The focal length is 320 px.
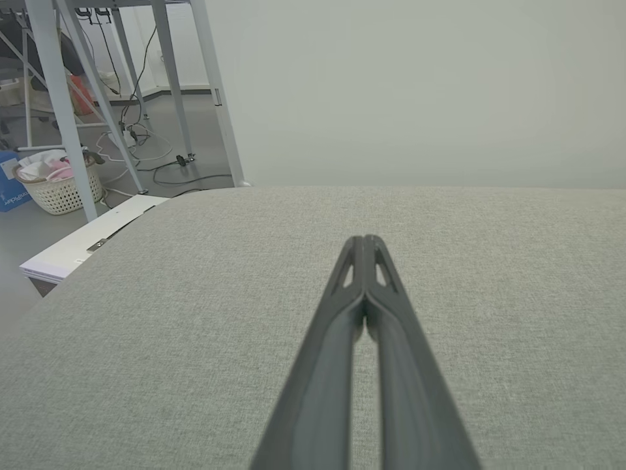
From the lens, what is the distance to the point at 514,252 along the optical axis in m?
0.30

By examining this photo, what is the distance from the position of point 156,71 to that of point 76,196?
1.96m

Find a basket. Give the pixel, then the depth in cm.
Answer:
(59, 183), 122.8 cm

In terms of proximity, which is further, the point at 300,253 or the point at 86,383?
the point at 300,253

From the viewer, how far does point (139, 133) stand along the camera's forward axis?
7.012 feet

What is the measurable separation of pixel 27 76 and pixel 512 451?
2.73 m

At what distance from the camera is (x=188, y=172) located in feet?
5.14

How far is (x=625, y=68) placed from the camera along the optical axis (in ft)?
1.52

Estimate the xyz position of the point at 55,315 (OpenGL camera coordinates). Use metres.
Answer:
(-0.243, -0.076, -0.326)

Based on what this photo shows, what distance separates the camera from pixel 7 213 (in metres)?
1.42

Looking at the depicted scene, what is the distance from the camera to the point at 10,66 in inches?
77.39

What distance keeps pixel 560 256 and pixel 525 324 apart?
10.7 cm

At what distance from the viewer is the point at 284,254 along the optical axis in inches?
13.50

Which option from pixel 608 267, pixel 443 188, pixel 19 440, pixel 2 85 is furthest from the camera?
pixel 2 85

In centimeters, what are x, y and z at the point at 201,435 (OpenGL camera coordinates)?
(-7.0, -12.8, -21.3)

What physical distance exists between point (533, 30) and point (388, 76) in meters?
0.25

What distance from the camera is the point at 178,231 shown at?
41.9 centimetres

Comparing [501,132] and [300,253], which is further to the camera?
[501,132]
